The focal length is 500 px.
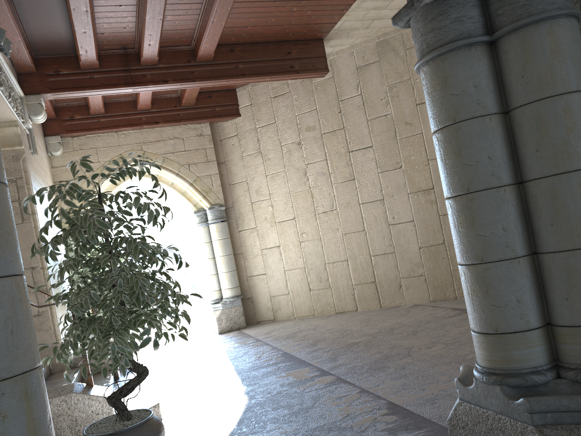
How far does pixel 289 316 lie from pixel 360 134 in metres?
2.65

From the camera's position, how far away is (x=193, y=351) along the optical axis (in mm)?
5981

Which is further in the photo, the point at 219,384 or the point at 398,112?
the point at 398,112

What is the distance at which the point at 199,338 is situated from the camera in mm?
6946

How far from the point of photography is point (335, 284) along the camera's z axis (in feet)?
21.9

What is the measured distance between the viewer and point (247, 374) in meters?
4.26

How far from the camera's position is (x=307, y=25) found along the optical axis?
18.0ft

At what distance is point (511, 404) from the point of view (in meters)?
1.58

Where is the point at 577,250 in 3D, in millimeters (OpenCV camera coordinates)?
(859, 28, 1505)

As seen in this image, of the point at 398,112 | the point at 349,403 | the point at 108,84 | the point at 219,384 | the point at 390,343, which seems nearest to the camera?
the point at 349,403

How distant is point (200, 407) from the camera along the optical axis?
357cm

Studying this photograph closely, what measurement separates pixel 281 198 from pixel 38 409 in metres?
5.83

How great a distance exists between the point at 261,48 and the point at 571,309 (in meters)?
4.94

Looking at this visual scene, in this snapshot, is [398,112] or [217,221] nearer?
[398,112]

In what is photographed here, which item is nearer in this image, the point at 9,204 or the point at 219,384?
the point at 9,204

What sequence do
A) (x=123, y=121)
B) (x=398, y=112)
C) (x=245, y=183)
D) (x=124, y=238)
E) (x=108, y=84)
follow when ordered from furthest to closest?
(x=245, y=183), (x=123, y=121), (x=398, y=112), (x=108, y=84), (x=124, y=238)

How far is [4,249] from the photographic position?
120 cm

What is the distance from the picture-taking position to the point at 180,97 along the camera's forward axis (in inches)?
268

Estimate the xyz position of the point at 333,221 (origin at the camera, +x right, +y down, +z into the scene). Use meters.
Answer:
(0.56, -0.26, 6.62)

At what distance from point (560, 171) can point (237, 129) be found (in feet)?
19.7

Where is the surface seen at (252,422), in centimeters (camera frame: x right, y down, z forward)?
(-23, 109, 304)

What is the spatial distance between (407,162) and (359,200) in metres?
0.76

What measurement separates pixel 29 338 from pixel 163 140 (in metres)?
5.98
